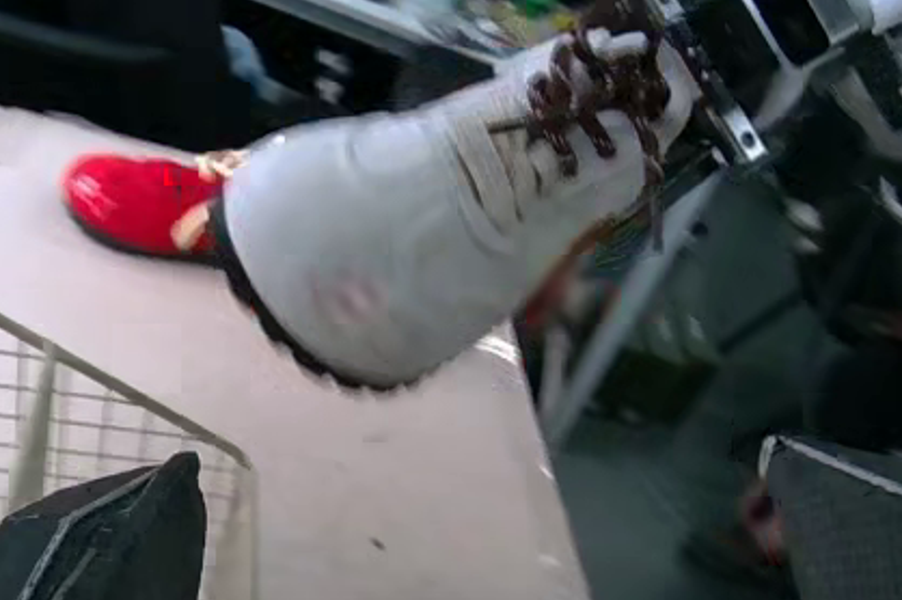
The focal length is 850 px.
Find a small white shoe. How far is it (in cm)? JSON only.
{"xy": [380, 238], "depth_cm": 22.4}
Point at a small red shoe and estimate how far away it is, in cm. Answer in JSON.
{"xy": [141, 206], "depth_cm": 53.0}
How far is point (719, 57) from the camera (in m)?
0.237
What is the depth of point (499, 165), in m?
0.223
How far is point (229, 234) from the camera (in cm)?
22.8
